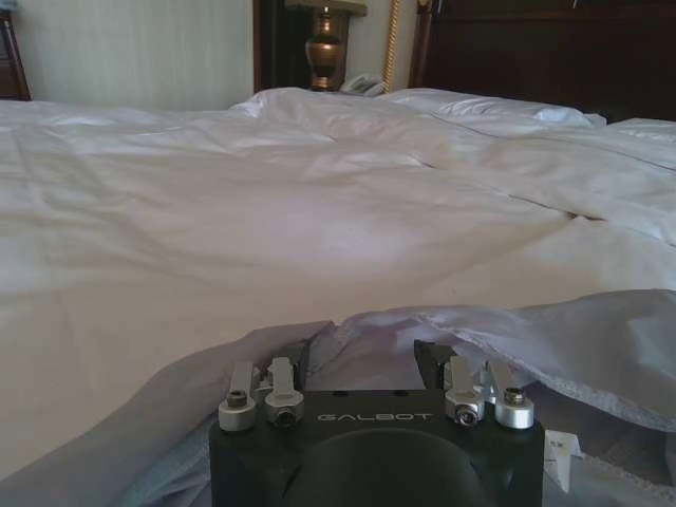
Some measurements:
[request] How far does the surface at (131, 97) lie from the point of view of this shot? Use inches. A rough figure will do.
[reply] 116 in
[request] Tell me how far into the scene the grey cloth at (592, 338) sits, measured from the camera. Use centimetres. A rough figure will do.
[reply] 24 cm
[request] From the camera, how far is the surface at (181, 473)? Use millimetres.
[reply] 166 mm
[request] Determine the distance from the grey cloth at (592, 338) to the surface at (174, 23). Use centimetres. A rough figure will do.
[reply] 345 cm
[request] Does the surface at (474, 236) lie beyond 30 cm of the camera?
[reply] yes
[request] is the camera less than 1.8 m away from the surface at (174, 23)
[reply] no
